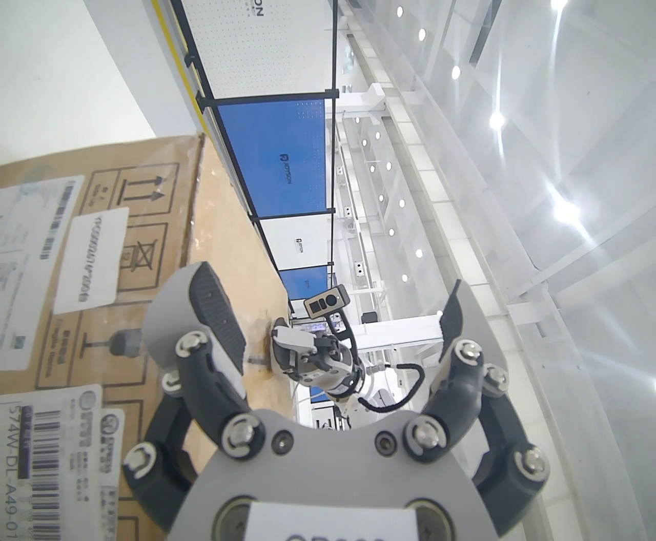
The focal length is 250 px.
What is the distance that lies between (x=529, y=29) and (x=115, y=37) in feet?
17.200

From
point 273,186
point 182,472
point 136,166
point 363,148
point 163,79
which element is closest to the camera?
point 182,472

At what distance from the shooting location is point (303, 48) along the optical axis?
173.0 cm

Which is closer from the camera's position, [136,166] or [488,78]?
[136,166]

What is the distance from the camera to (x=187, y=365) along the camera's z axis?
72 mm

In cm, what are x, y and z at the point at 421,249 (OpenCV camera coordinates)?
(219.7, -54.2, 621.9)

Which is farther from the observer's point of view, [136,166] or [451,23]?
[451,23]

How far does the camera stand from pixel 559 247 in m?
3.574

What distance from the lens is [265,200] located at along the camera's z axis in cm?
297.8

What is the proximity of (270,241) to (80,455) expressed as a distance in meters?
3.699

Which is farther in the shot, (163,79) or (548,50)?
(548,50)

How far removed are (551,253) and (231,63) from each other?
4811 mm

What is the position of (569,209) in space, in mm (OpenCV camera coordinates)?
(3413, -892, 3354)

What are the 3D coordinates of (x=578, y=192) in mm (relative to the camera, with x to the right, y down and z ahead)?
(3430, -1096, 3211)

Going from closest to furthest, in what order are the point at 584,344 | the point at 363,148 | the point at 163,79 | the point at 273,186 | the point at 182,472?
the point at 182,472
the point at 163,79
the point at 273,186
the point at 584,344
the point at 363,148

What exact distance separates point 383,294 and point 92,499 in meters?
7.097

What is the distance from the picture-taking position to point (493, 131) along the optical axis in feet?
14.095

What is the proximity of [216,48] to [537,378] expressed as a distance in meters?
6.057

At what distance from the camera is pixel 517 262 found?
425.2 cm

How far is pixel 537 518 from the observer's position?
144.98 inches

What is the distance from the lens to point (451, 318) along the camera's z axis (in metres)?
0.100

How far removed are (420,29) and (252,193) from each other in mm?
5989

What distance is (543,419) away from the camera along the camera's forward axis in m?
3.910
